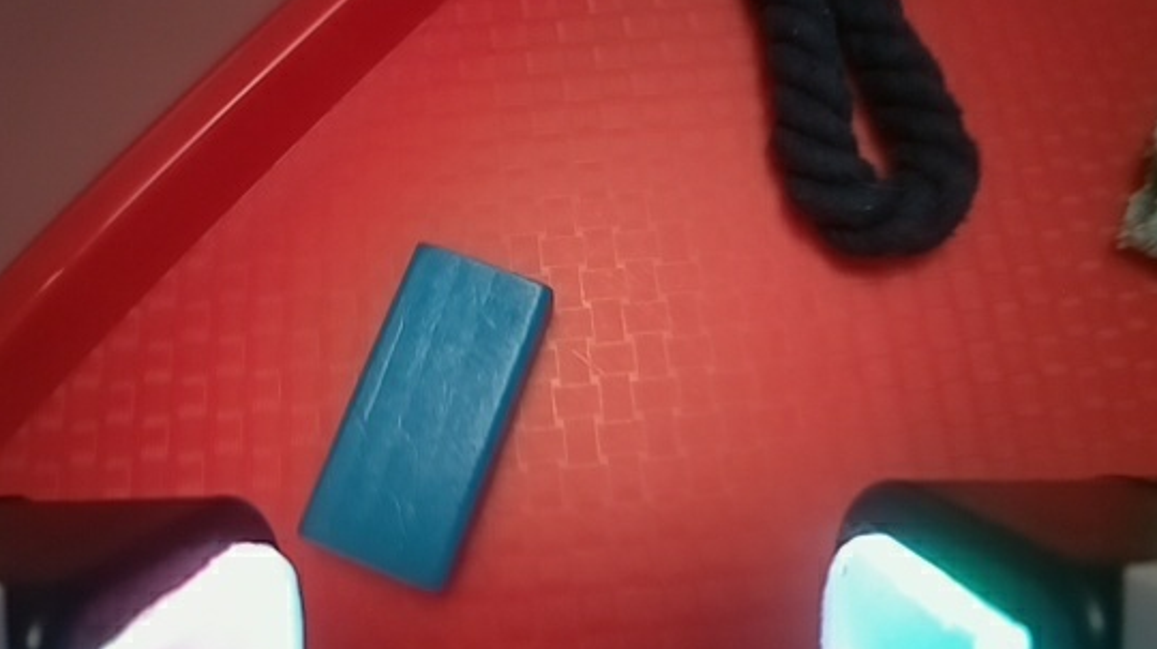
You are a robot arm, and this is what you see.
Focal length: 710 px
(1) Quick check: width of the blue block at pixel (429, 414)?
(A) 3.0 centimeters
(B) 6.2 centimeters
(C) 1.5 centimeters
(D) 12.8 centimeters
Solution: (A)
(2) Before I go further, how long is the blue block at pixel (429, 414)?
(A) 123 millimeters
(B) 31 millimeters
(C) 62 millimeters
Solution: (C)
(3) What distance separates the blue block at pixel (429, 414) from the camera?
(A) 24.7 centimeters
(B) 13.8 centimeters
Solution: (B)
